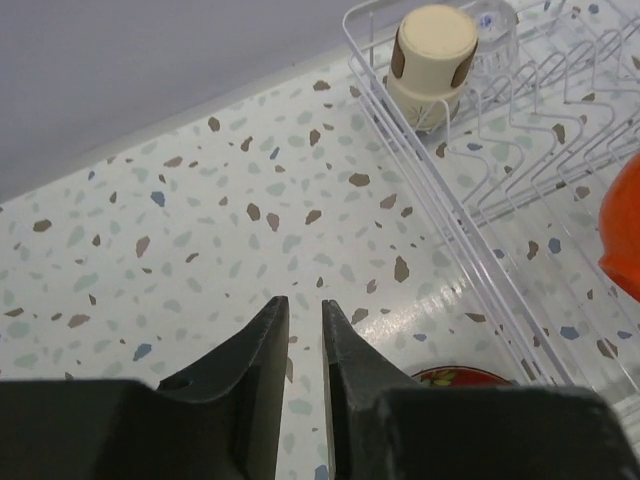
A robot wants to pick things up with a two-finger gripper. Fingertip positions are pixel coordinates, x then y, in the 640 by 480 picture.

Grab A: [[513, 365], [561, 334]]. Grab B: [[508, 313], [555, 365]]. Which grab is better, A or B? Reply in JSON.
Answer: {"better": "A", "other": "finger_hits_object"}

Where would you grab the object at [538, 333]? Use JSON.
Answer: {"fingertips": [[516, 353], [554, 336]]}

